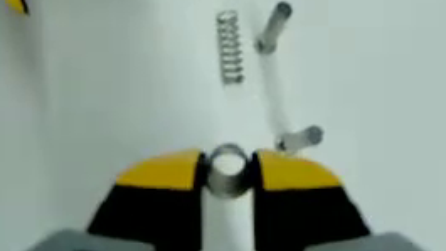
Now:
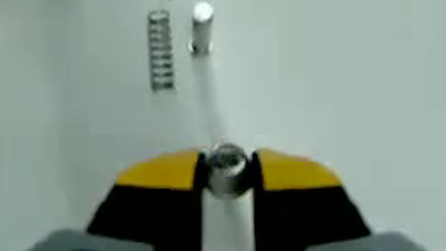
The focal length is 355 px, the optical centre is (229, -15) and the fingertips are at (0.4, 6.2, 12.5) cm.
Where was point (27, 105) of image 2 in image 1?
[93, 98]
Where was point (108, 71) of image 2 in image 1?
[178, 66]
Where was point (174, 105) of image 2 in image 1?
[242, 98]
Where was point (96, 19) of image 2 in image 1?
[162, 17]
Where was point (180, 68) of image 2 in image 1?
[247, 64]
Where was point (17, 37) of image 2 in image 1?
[79, 31]
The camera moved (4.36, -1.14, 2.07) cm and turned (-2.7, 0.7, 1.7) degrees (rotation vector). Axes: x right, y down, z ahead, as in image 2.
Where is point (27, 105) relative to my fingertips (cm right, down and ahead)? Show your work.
Same point in image 1: (93, 98)
Lens distortion: too large to triangulate
Estimated depth ≈ 20.5 cm
Right of the camera ≈ -13.9 cm
Down from the camera ≈ 8.2 cm
From the fingertips = (right, down, depth) - fingertips = (-13.9, 8.2, 20.5) - (0.4, 6.2, 12.5) = (-14.3, 2.0, 8.0) cm
If I closed now, would that point be between the fingertips? no
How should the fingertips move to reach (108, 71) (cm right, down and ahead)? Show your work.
Same point in image 1: (178, 66)
Lens distortion: too large to triangulate
Estimated depth ≈ 22.5 cm
Right of the camera ≈ -8.2 cm
Down from the camera ≈ 5.8 cm
From the fingertips = (right, down, depth) - fingertips = (-8.2, 5.8, 22.5) - (0.4, 6.2, 12.5) = (-8.6, -0.4, 10.0) cm
If I closed now, would that point be between the fingertips? no
